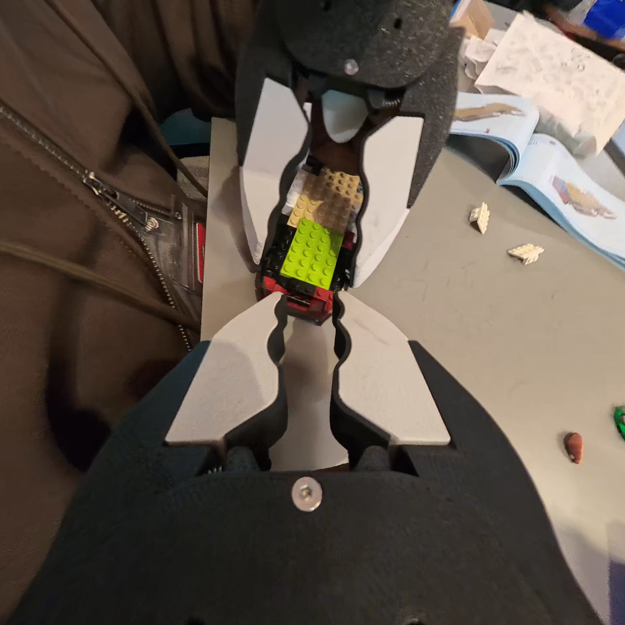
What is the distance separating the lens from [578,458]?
177 mm

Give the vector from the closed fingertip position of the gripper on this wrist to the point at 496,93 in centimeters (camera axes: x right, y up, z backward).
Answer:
(25.4, 29.3, -21.6)

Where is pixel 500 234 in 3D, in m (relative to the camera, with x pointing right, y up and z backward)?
(0.190, 0.078, -0.264)

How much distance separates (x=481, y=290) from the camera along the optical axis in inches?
8.94

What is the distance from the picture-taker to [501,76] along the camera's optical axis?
14.04 inches

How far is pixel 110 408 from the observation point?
0.129 m

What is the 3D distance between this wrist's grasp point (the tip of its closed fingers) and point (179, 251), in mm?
104

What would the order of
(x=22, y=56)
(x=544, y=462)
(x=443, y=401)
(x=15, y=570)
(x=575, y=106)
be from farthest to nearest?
(x=575, y=106)
(x=544, y=462)
(x=22, y=56)
(x=15, y=570)
(x=443, y=401)

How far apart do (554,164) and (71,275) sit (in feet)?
1.525

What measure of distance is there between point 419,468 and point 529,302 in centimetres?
24.9

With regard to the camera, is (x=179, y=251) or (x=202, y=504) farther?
(x=179, y=251)

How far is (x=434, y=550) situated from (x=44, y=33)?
254mm

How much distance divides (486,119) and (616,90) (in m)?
0.229

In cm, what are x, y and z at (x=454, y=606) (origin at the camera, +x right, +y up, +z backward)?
(2.1, -4.2, -3.8)

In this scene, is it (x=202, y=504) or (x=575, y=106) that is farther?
(x=575, y=106)

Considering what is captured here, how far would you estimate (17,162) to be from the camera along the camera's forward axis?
0.322 ft

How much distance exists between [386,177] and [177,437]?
144 mm

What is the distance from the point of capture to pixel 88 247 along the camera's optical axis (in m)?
0.119

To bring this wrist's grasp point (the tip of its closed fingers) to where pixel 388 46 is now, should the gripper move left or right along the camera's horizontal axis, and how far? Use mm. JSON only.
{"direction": "right", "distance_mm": 34}

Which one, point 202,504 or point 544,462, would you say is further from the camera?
point 544,462

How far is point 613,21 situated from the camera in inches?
61.31

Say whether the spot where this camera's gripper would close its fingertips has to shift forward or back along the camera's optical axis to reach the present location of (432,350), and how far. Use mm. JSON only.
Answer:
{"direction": "forward", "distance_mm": 48}

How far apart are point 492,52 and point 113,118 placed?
1.768 ft

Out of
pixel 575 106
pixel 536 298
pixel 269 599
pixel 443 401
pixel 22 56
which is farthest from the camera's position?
pixel 575 106

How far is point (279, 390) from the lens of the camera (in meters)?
0.076

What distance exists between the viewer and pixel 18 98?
107mm

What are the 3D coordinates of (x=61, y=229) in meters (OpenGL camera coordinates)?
(-0.102, 0.034, -0.106)
